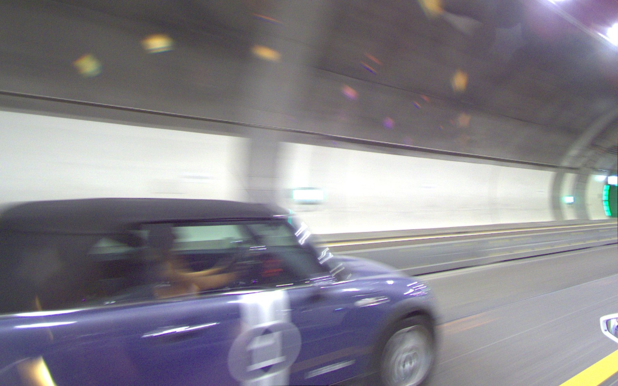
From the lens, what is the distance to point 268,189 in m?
10.2

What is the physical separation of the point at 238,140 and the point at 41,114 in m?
4.54

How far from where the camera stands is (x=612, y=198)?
2509cm

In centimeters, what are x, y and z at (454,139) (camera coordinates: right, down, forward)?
(631, -237, 1400)

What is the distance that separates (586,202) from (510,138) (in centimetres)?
1102

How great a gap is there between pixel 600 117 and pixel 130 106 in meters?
23.4

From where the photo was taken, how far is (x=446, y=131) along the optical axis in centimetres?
1356

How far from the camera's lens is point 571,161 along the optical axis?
20.2m

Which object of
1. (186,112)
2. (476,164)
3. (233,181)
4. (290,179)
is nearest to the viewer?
(186,112)

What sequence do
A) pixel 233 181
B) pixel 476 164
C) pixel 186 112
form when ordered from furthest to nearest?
pixel 476 164, pixel 233 181, pixel 186 112

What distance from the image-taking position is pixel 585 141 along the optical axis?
1937 cm

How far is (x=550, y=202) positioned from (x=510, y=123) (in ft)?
27.2

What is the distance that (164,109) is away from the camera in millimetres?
8243

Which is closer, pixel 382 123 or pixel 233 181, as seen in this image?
pixel 233 181

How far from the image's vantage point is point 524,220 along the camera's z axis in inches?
708

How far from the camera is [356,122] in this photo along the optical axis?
441 inches

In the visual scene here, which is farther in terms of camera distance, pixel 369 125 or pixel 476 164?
pixel 476 164

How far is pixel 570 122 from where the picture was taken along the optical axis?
56.1 ft

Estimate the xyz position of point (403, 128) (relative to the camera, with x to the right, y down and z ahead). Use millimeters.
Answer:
(3593, -2509, 12336)

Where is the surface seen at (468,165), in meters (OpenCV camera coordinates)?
(7.60, -1.40, 15.31)

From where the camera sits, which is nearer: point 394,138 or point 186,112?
point 186,112

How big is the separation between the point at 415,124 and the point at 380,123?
1744mm

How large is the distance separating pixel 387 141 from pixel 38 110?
10425mm
